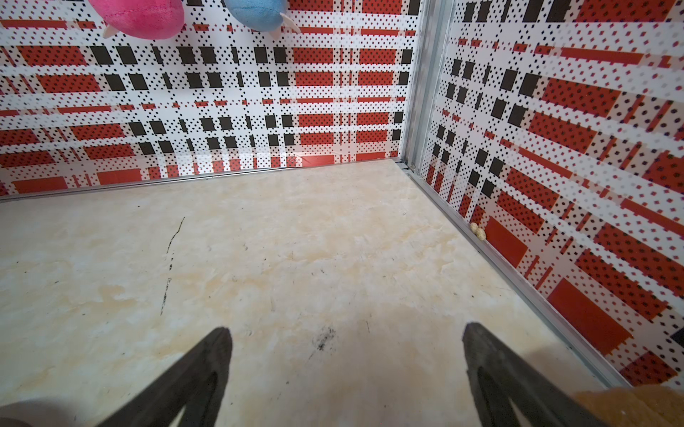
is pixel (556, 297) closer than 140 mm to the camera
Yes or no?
no

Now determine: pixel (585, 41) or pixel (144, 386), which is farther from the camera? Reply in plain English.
Comparing how far pixel (585, 41) and pixel (144, 386) are from the camera, the farther is pixel (585, 41).

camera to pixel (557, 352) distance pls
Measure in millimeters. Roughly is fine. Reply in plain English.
Pixel (557, 352) is at a depth of 205 mm.

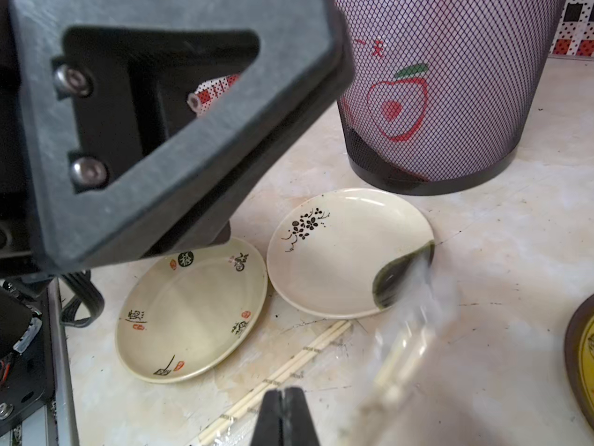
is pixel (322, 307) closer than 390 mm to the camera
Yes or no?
yes

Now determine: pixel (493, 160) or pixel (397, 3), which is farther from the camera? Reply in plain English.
Comparing how far pixel (493, 160) and pixel (397, 3) are from the camera, the farther is pixel (493, 160).

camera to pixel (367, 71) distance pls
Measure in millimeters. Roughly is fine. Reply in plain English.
Pixel (367, 71) is at a depth of 288 mm.

